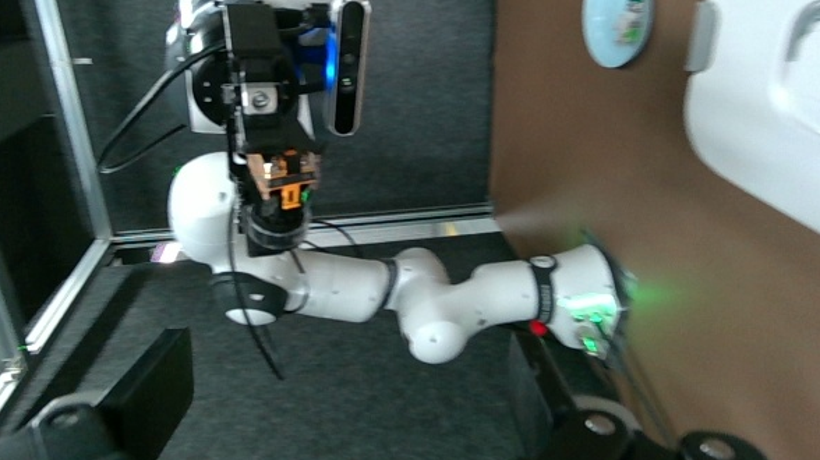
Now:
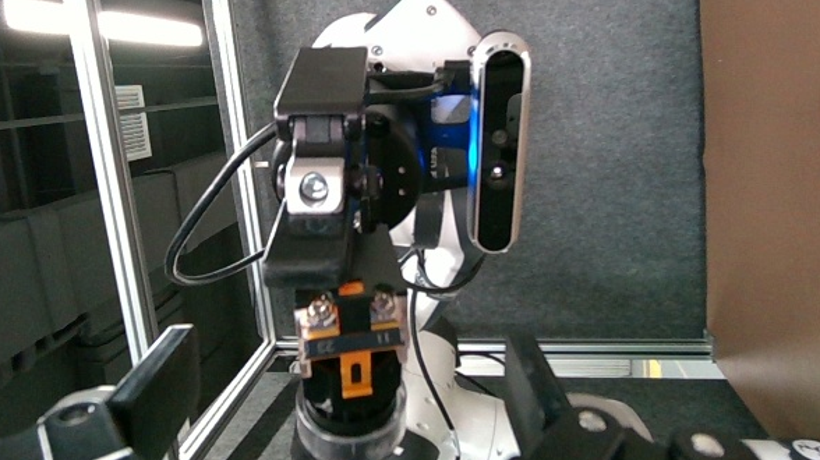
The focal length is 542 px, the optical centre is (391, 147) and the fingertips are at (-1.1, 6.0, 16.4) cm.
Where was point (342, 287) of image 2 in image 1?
[286, 152]
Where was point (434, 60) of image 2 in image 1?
[302, 1]
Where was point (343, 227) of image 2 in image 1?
[278, 121]
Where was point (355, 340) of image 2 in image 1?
[293, 178]
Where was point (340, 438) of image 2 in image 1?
[278, 234]
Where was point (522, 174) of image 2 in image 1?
[362, 82]
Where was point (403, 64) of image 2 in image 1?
[279, 3]
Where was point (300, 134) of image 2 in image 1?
[246, 68]
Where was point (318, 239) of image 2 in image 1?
[267, 127]
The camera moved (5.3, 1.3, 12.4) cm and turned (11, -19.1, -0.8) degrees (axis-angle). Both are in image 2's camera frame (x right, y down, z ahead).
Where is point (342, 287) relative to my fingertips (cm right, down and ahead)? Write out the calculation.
Match in image 1: (286, 152)
Lens distortion: small
With the camera's turn undone = (286, 152) rotated by (-11, 19.1, 0.8) degrees = (468, 258)
Shift in x = 468 − 342 = 126 px
Pixels from centre = 468 − 391 = 77 px
Depth = (focal length × move right − pixels from centre × move ahead) ÷ shift = (542 × 5.3 − 77 × 12.4) ÷ 126 = (2872.6 − 954.8) ÷ 126 = 1917.8 ÷ 126 = 15.2 cm
Right of the camera = (x − centre x) × depth ÷ focal length = (342 − 391) × 15.2 ÷ 542 = -1.4 cm
Down from the camera = (y − centre y) × depth ÷ focal length = (287 − 147) × 15.2 ÷ 542 = 3.9 cm
Offset = (right, down, depth) − fingertips = (-1.4, 3.9, 15.2) − (-1.1, 6.0, 16.4) = (-0.3, -2.1, -1.2) cm
If I closed now, would that point be between the fingertips? no
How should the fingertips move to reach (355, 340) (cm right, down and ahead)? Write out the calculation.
Match in image 1: (293, 178)
Lens distortion: small
With the camera's turn undone = (293, 178) rotated by (-11, 19.1, 0.8) degrees = (475, 285)
Shift in x = 475 − 355 = 120 px
Pixels from centre = 475 − 391 = 84 px
Depth = (focal length × move right − pixels from centre × move ahead) ÷ shift = (542 × 5.3 − 84 × 12.4) ÷ 120 = (2872.6 − 1041.6) ÷ 120 = 1831 ÷ 120 = 15.3 cm
Right of the camera = (x − centre x) × depth ÷ focal length = (355 − 391) × 15.3 ÷ 542 = -1.0 cm
Down from the camera = (y − centre y) × depth ÷ focal length = (340 − 147) × 15.3 ÷ 542 = 5.4 cm
Offset = (right, down, depth) − fingertips = (-1.0, 5.4, 15.3) − (-1.1, 6.0, 16.4) = (0.1, -0.6, -1.1) cm
If I closed now, would that point be between the fingertips? yes
